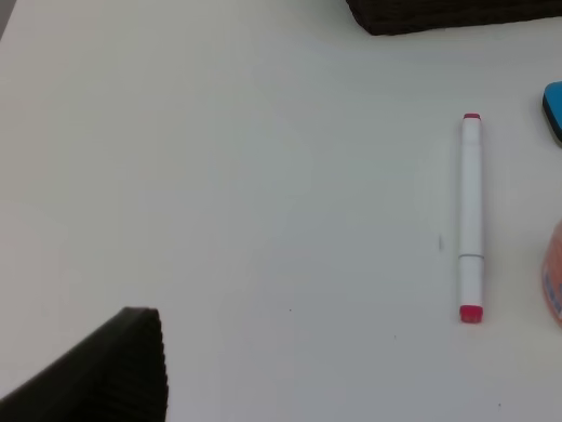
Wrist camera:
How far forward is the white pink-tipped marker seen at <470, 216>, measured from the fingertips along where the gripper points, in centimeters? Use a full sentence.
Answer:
The forward offset of the white pink-tipped marker seen at <470, 216> from the gripper's fingertips along the gripper's axis is 26.0 centimeters.
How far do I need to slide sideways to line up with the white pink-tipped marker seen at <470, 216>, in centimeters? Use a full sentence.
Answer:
The horizontal offset in the image from the tool tip to the white pink-tipped marker seen at <470, 216> is 7.2 centimeters to the right.
